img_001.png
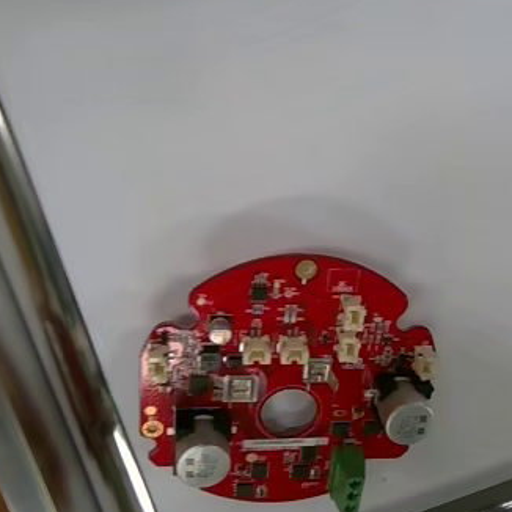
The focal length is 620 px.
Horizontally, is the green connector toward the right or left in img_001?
Right
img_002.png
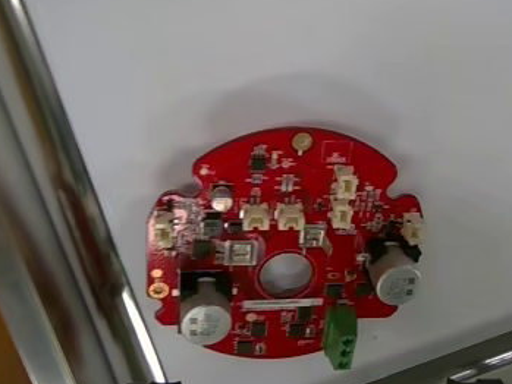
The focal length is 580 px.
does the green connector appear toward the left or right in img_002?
Right
